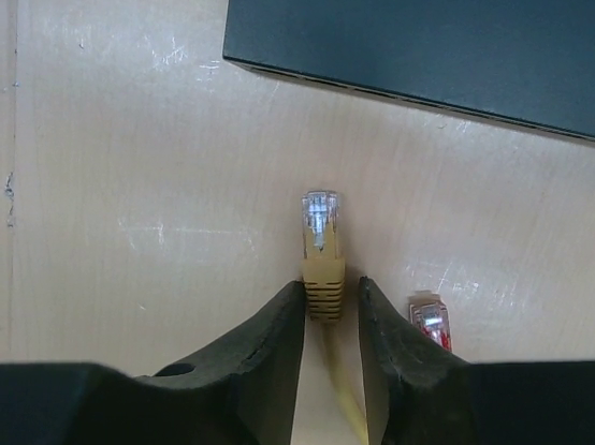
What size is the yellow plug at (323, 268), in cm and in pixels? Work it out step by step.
True span ≈ 4.6 cm
Opposite edges: (323, 191), (323, 322)
Span in the image = 322 - 191 = 131 px
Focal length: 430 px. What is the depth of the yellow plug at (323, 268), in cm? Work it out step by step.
Distance from the camera = focal length · true span / span in the image = 430 · 4.6 / 131 = 15.1 cm
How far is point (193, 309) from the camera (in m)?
0.154
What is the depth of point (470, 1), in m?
0.108
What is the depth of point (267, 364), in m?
0.085
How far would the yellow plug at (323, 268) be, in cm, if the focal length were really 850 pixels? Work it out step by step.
Distance from the camera = focal length · true span / span in the image = 850 · 4.6 / 131 = 29.8 cm
